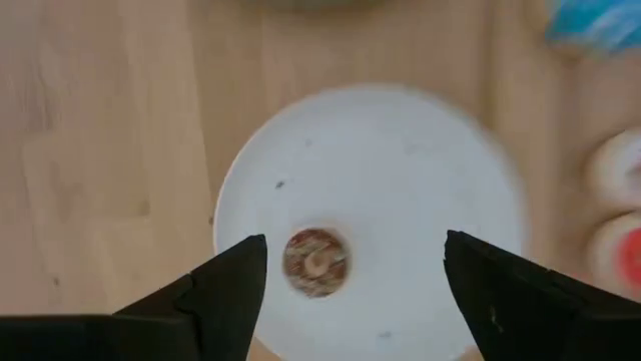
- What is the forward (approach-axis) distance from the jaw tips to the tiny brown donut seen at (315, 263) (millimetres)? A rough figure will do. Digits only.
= 96
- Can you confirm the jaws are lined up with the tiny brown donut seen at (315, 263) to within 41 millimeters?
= No
